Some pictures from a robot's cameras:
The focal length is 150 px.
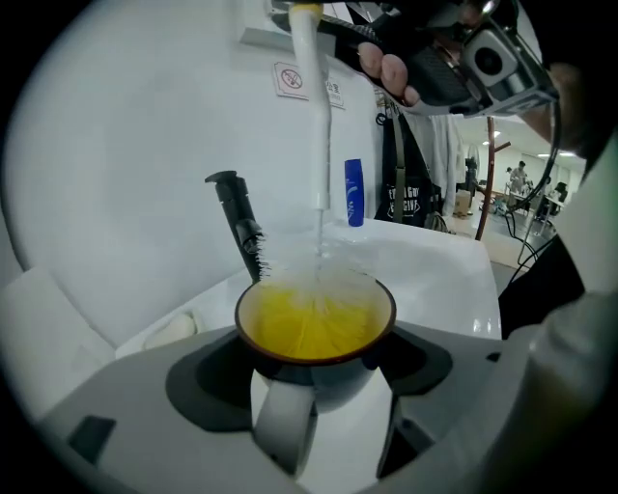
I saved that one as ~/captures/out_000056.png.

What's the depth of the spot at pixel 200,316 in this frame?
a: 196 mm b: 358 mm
a
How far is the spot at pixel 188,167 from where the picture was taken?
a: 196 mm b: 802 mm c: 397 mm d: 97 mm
a
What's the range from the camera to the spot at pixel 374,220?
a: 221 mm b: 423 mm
b
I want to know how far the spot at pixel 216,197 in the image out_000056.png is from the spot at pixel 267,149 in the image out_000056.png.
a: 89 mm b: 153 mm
b
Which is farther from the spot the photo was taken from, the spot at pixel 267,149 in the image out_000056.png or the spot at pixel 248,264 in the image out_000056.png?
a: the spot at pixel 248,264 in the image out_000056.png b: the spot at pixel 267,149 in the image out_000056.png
b
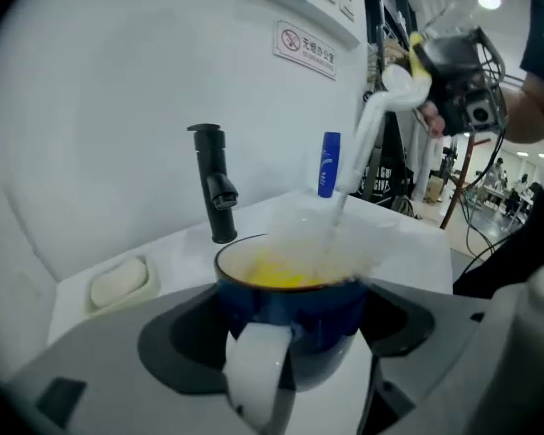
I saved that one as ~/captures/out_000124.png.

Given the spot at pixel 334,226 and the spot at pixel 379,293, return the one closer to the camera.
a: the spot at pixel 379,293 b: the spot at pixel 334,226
a
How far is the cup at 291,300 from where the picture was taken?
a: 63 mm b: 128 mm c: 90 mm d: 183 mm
a
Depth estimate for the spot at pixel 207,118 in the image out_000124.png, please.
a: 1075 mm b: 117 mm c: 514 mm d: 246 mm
d
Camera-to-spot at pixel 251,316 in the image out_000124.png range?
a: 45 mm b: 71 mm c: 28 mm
b
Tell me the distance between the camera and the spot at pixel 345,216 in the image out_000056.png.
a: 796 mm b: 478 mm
b
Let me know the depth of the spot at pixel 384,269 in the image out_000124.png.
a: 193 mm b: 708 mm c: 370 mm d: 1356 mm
a
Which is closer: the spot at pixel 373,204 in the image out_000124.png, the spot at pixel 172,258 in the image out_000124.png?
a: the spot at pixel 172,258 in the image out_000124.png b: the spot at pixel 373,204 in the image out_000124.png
a
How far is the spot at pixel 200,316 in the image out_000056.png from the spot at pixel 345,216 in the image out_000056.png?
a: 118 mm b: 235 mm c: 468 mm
c
